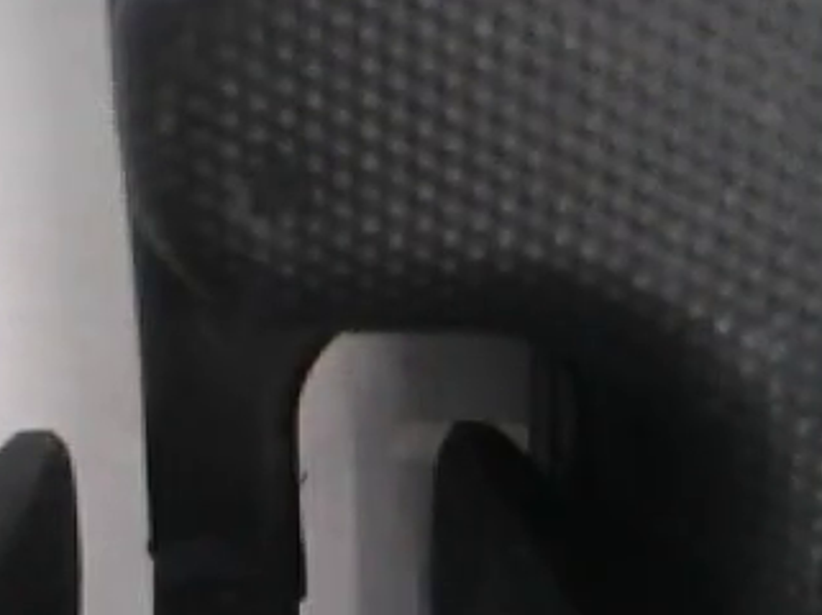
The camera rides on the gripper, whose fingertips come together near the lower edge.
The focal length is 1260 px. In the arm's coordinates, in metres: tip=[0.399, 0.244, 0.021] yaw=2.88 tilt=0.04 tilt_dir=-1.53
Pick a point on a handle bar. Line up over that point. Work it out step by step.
Handle bar: at (218, 529)
Spot straight below the gripper: (251, 587)
Offset right in the image ≈ -0.003 m
Offset up in the image ≈ 0.007 m
Image right, in the arm's axes = (cos(yaw), sin(yaw)) = (cos(2.88), sin(2.88)) = (-0.966, 0.259)
Image up, in the arm's axes = (-sin(yaw), cos(yaw)) = (-0.259, -0.966)
Move = offset right × image right + offset up × image up = -0.003 × (-0.966, 0.259) + 0.007 × (-0.259, -0.966) = (0.001, -0.008) m
New position = tip + move = (0.399, 0.244) + (0.001, -0.008) = (0.400, 0.236) m
Distance to move = √(0.001² + (-0.008)²) = 0.008 m
Lined up before the move (within 0.02 m)? 0.008 < 0.02, so yes
